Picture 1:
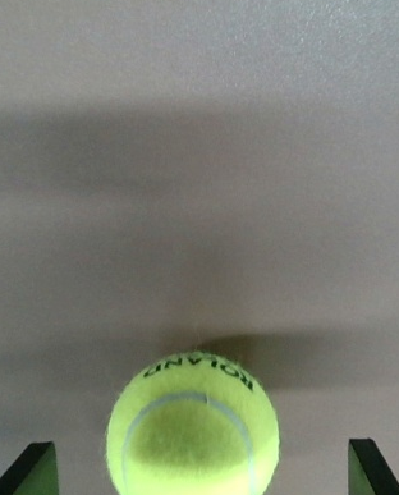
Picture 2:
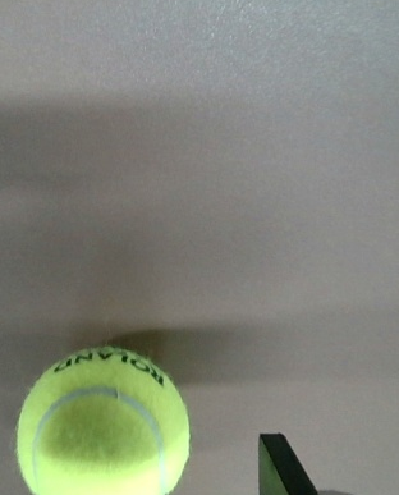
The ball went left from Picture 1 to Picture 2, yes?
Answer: Yes.
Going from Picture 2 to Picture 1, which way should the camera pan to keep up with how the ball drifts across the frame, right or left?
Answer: Right.
